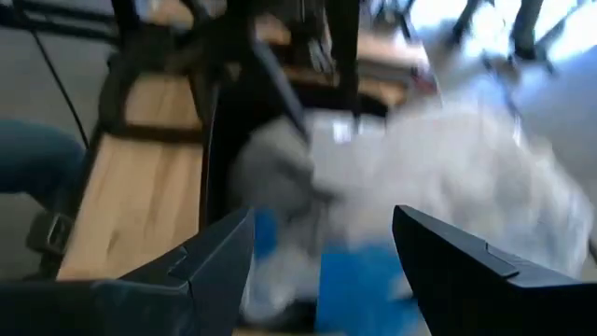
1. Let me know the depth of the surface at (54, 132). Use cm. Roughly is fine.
Close to 63cm.
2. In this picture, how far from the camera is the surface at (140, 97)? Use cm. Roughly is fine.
That's 58cm.
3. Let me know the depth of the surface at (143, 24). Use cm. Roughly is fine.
Approximately 64cm.
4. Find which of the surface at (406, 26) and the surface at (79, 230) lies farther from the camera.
I think the surface at (406, 26).
